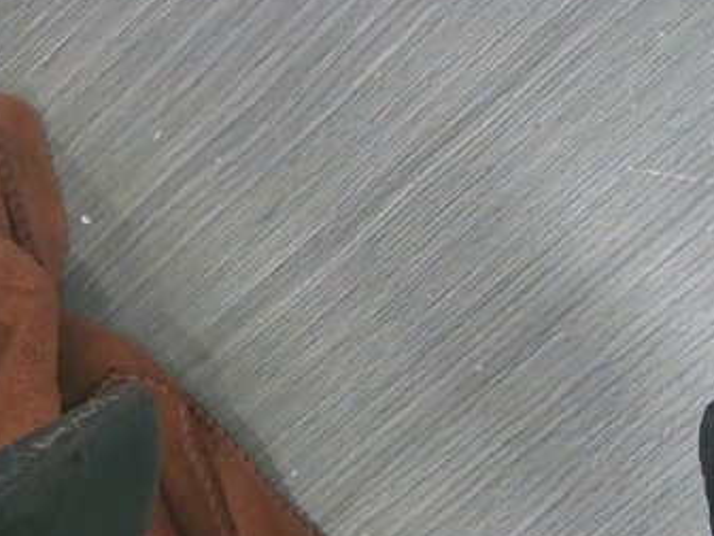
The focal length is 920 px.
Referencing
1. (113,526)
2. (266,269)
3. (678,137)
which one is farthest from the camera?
(266,269)

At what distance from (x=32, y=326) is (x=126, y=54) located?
0.338ft

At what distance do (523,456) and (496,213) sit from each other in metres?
0.075

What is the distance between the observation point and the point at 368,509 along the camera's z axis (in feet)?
0.944

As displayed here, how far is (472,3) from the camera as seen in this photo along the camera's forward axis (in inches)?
11.29

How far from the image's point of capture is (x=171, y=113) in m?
0.307

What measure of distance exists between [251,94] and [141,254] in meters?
0.063

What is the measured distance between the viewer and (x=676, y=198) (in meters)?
0.271

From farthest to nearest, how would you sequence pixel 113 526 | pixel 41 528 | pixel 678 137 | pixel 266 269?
pixel 266 269 → pixel 678 137 → pixel 113 526 → pixel 41 528

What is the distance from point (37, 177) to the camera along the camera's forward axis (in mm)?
305

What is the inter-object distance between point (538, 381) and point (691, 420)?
4.7 centimetres

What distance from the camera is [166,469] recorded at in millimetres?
288

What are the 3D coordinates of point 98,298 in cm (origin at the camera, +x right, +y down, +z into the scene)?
(-8.4, 1.0, 31.0)

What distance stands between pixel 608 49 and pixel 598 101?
0.016 meters

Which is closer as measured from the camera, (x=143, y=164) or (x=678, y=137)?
(x=678, y=137)

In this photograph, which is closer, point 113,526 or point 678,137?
point 113,526

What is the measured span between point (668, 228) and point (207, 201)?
0.478ft

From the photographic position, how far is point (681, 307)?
10.61 inches

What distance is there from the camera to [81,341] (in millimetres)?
288

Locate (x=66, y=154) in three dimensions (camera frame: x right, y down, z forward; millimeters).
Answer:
(-95, -37, 315)

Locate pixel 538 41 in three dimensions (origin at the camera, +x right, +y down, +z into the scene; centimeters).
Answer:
(5.7, -7.0, 28.2)

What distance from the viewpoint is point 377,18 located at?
0.293 metres

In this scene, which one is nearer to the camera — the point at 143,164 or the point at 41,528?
the point at 41,528
